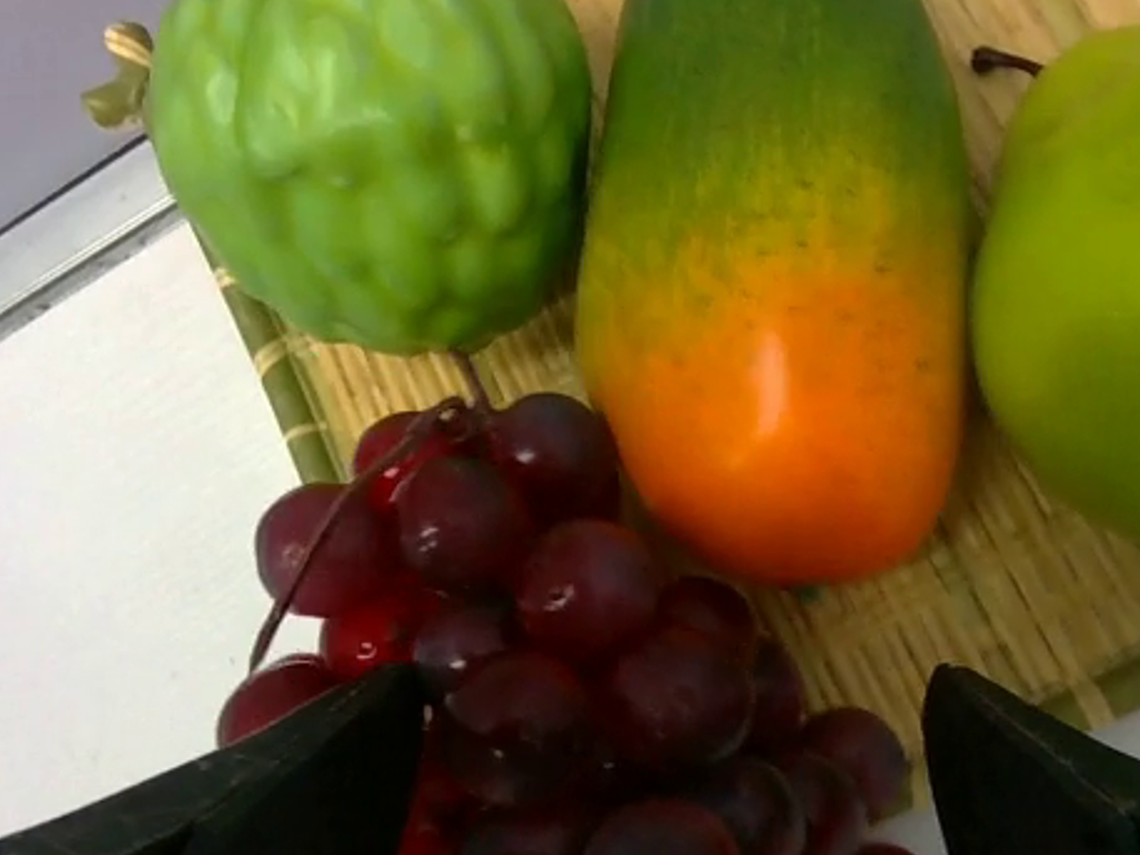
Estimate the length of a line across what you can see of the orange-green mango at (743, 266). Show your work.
Actual span ≈ 6.0 cm
Edges: (583, 264), (967, 271)
Apparent span = sqrt((967 - 583)^2 + (271 - 264)^2) = 384 px
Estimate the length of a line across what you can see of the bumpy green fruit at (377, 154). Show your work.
Actual span ≈ 6.8 cm
Edges: (158, 154), (587, 154)
Apparent span = 587 - 158 = 429 px
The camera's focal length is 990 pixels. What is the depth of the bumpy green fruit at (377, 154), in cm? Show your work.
Distance from the camera = focal length * actual span / apparent span = 990 * 6.8 / 429 = 15.7 cm
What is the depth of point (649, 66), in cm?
15.5
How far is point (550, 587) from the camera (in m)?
0.130
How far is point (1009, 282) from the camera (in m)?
0.138
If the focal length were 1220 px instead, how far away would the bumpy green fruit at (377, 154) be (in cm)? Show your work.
Distance from the camera = focal length * actual span / apparent span = 1220 * 6.8 / 429 = 19.3 cm
